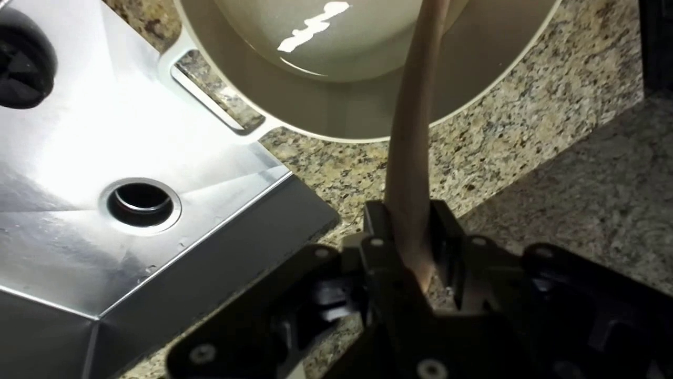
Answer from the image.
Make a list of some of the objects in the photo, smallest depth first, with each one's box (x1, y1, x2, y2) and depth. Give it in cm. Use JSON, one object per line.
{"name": "beige pot", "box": [159, 0, 560, 143], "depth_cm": 33.6}
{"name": "stainless steel stove", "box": [0, 0, 336, 379], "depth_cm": 60.5}

